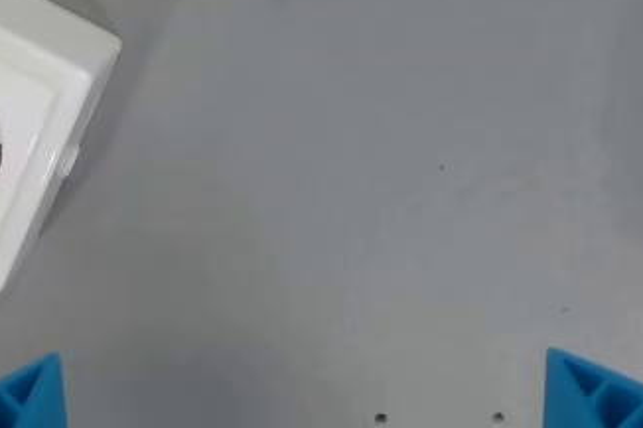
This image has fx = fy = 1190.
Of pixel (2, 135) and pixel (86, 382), pixel (2, 135) is higher.
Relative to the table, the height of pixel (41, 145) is 2 in.
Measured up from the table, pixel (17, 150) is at 2 in.
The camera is 13 in above the table.
